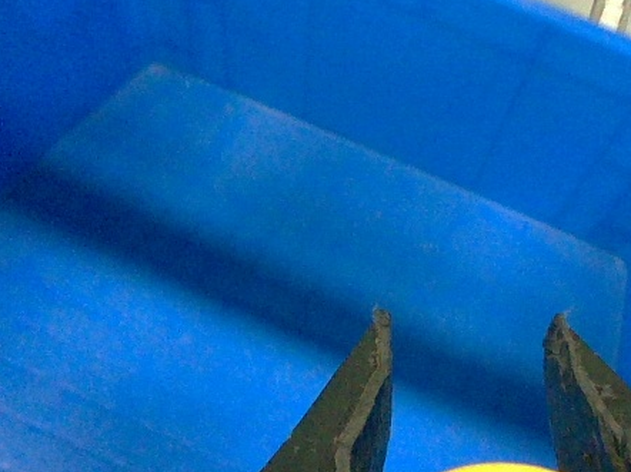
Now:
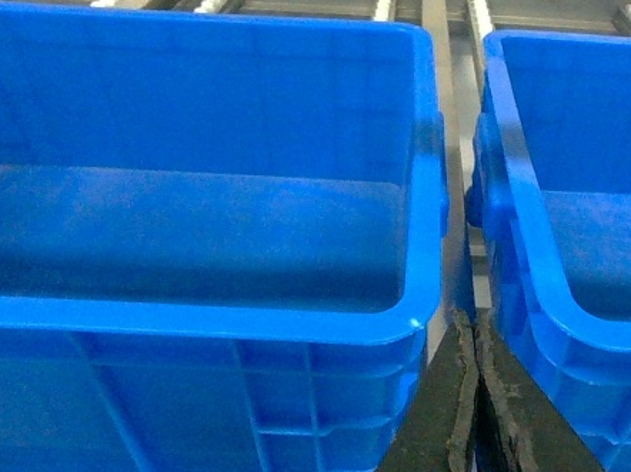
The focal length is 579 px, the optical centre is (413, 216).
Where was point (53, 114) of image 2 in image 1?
[233, 32]
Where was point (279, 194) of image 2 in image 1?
[475, 224]
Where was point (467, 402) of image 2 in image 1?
on the gripper
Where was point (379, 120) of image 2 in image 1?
out of view
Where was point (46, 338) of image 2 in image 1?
out of view
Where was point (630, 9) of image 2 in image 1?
out of view
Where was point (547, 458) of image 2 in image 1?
on the gripper
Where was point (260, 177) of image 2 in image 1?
[456, 188]
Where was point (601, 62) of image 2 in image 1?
out of view
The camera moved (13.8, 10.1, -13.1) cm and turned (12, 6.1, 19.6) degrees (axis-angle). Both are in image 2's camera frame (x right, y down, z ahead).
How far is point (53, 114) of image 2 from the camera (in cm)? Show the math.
Match in image 1: (233, 32)
Lens distortion: small
Without the rotation = (233, 32) rotated by (-12, -6.1, -19.6) degrees = (139, 233)
Disparity in y = 233 - 114 = 119 px
Pixels from centre = 233 - 216 = 17 px
Depth = (focal length * move down - pixels from centre * move ahead) / disparity = (579 * 10.1 - 17 * (-13.1)) / 119 = (5847.9 - (-222.7)) / 119 = 6070.6 / 119 = 51.0 cm
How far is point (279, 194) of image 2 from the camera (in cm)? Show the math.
Match in image 1: (475, 224)
Lens distortion: small
Without the rotation = (475, 224) rotated by (-12, -6.1, -19.6) degrees = (435, 333)
Disparity in x = 435 - 279 = 156 px
Pixels from centre = 435 - 413 = 22 px
Depth = (focal length * move right - pixels from centre * move ahead) / disparity = (579 * 13.8 - 22 * (-13.1)) / 156 = (7990.2 - (-288.2)) / 156 = 8278.4 / 156 = 53.1 cm
